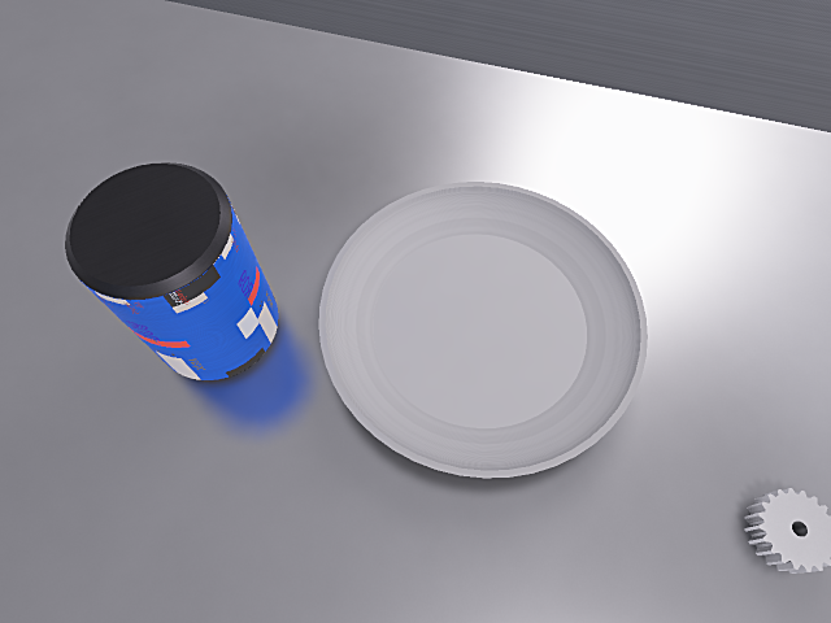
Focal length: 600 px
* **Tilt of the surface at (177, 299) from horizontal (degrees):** 90
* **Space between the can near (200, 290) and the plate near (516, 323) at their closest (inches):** 1.1
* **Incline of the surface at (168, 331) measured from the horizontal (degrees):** 90
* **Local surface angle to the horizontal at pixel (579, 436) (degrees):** 38
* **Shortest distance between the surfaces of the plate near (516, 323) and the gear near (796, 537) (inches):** 3.1
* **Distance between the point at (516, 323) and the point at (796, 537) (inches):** 7.0
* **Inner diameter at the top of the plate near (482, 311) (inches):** 7.1
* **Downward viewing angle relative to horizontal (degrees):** 64
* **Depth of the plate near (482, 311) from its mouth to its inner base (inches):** 0.6
